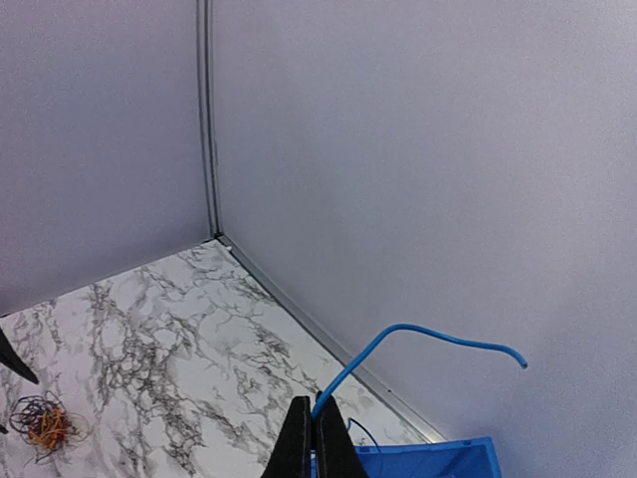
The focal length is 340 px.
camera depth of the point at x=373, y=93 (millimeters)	399
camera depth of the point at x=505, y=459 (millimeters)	373
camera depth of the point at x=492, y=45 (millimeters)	261
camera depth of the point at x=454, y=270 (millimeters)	382
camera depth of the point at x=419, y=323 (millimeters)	451
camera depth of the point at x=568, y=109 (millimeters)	226
